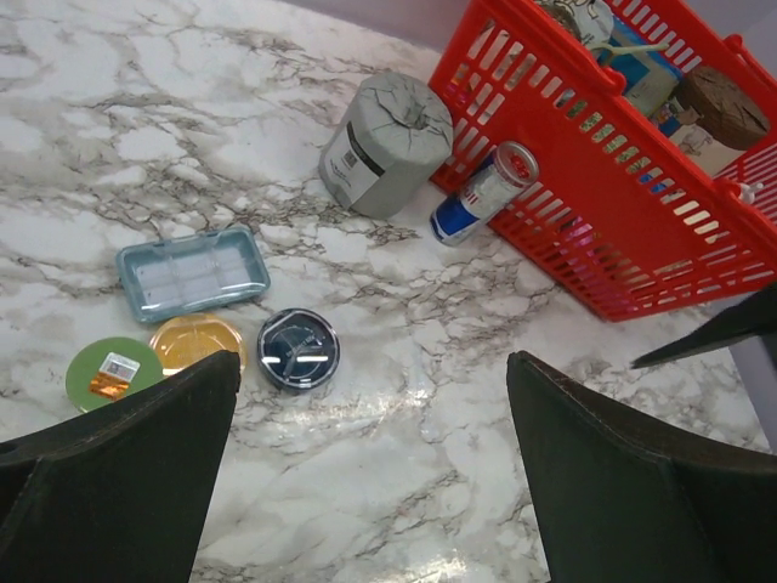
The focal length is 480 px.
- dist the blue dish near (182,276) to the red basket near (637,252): 467 millimetres
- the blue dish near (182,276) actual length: 113 millimetres
